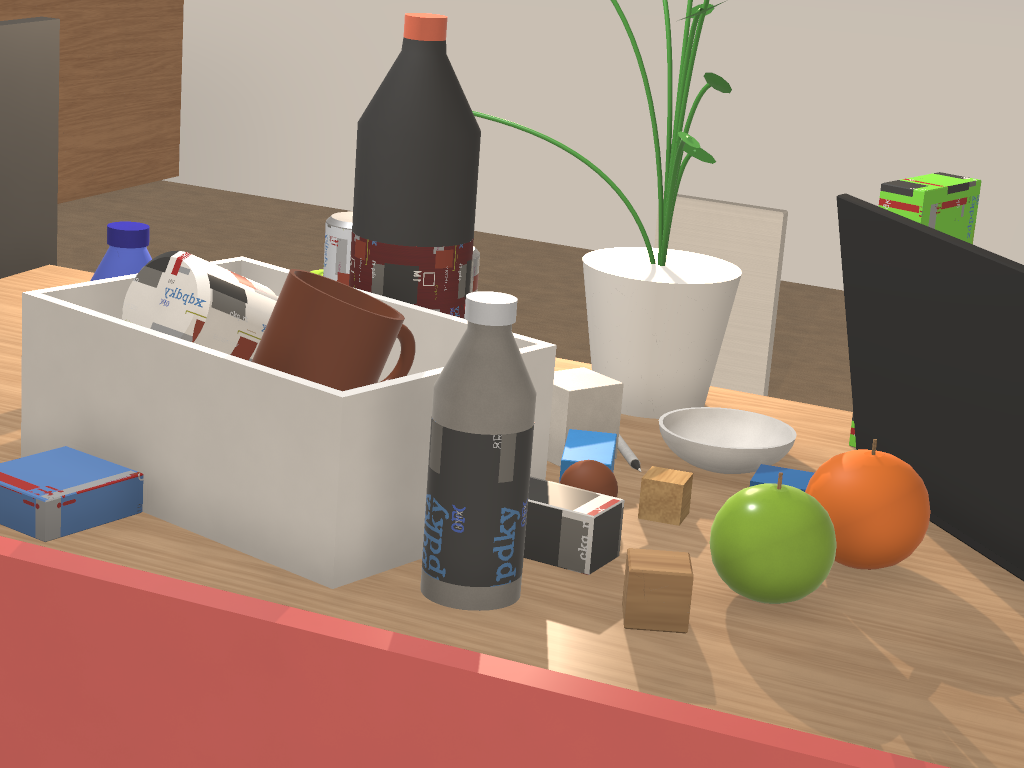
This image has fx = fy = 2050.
Checking: how far is the mug seen at (333, 334) from my camera right now? No need to be exact.
Approximately 1.3 m.
Let me check the distance from the bottle seen at (479, 464) to the spot at pixel (160, 233). No need to be exact.
Close to 5.0 m.
So how far away from us is the spot at pixel (591, 546) in this picture? No need to be exact.
Roughly 1.3 m.
Please report the distance between the lens and the block seen at (657, 590). No need to be exact.
1.2 m from the camera.
